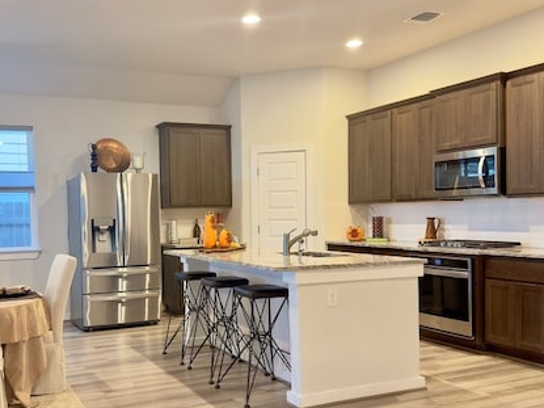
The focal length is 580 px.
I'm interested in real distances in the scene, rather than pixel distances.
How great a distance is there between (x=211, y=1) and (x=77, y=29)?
4.49 ft

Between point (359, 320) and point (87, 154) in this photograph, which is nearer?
point (359, 320)

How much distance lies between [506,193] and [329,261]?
7.25ft

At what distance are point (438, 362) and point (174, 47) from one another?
395 centimetres

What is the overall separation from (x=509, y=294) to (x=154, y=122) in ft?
15.2

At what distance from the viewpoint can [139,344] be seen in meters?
5.49

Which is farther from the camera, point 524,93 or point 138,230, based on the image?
point 138,230

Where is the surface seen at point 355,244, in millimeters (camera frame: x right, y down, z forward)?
(912, 451, 6466)

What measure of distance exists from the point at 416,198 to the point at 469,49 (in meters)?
1.57

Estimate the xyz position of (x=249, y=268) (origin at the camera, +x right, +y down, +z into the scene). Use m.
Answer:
(-0.15, 0.44, 3.93)

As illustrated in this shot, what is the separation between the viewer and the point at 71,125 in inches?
273

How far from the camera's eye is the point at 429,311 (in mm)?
5611

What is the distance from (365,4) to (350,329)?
2.81 m

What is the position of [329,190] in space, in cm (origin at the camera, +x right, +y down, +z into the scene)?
(70, -16, 721)

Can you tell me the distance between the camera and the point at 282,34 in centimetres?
578

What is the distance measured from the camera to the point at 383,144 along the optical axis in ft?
22.1

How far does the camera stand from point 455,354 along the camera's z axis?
509 centimetres

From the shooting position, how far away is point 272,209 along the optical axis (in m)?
7.26

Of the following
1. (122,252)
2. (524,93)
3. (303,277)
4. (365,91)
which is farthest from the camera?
(365,91)

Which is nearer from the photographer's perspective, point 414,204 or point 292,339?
point 292,339

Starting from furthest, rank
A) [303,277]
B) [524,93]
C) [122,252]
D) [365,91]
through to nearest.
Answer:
1. [365,91]
2. [122,252]
3. [524,93]
4. [303,277]

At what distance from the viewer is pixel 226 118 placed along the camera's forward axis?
7653mm

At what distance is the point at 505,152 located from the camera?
17.6 ft
